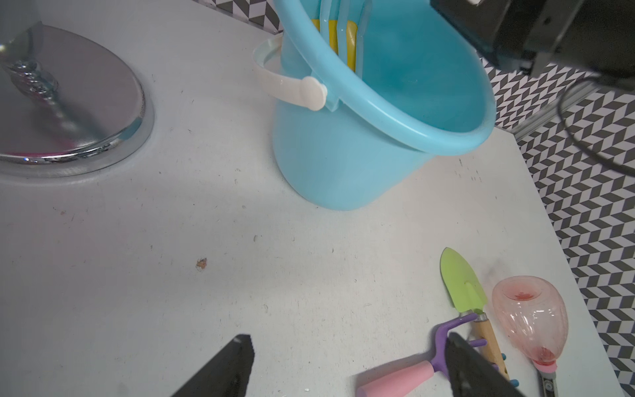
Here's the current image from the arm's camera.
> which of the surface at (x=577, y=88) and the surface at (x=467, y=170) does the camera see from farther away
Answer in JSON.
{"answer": "surface at (x=577, y=88)"}
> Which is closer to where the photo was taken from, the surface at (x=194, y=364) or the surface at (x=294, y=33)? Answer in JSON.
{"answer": "surface at (x=294, y=33)"}
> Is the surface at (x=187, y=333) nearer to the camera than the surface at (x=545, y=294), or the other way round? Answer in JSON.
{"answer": "surface at (x=187, y=333)"}
